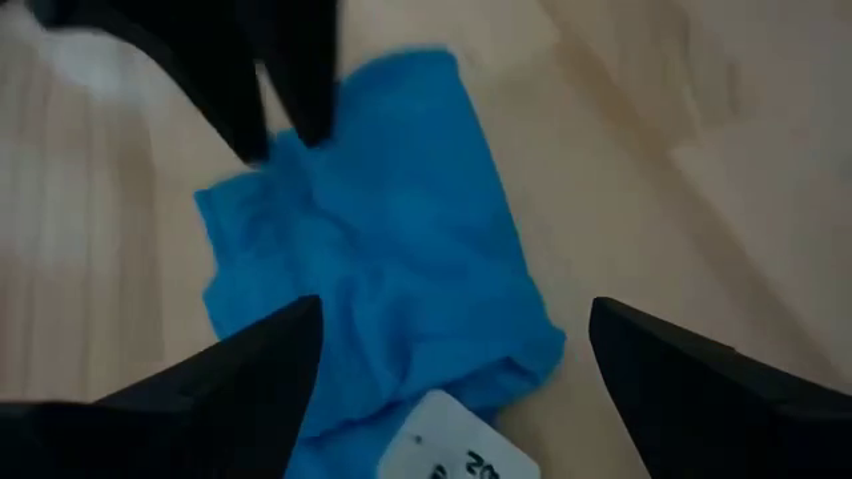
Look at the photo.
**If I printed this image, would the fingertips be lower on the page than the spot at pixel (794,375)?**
no

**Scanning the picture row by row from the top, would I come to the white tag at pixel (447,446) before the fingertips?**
no

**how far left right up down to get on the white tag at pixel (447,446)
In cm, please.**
0.3 cm left, 6.8 cm down

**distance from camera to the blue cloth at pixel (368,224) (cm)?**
20.0 cm

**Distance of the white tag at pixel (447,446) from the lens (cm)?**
15.8 cm

